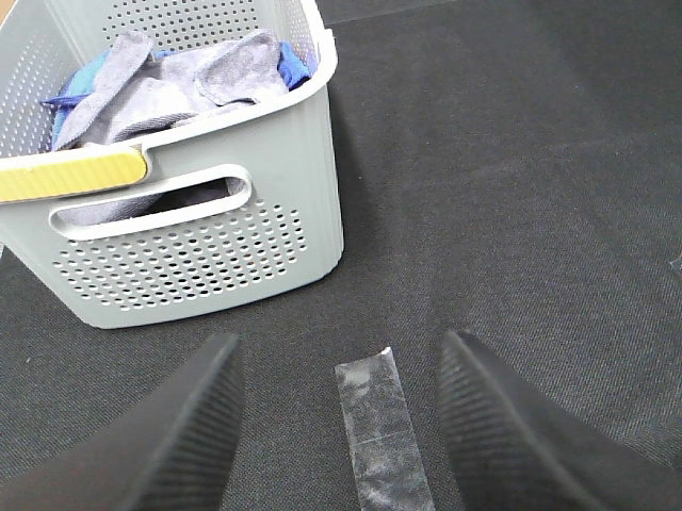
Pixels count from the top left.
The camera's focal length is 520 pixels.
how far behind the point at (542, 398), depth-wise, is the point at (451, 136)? 46.0 cm
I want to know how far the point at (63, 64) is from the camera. 54.8 cm
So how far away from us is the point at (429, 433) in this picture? 35.6 cm
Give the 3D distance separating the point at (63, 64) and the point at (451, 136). 40.8 cm
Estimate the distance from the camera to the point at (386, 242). 46.7 cm
